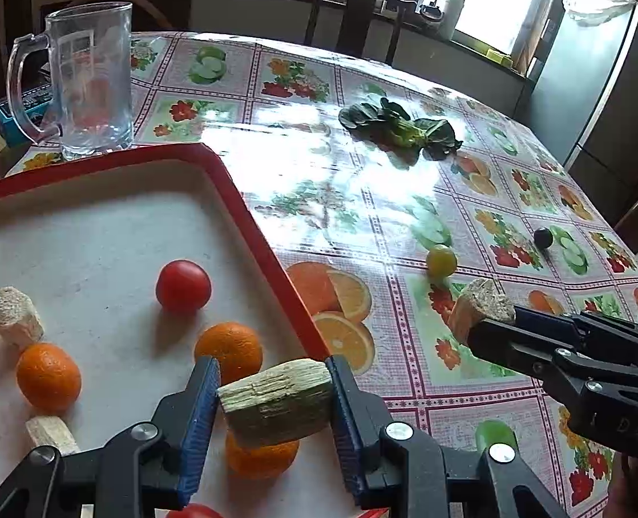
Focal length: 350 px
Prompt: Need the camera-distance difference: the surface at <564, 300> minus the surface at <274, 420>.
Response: 233 mm.

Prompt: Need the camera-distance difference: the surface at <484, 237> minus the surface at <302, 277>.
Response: 110 mm.

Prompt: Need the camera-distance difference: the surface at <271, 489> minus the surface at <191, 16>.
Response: -1098 mm.

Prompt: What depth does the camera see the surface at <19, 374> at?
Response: 114 mm.

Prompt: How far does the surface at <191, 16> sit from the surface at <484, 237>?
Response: 1577 mm.

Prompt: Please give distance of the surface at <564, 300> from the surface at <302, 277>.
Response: 312 mm.

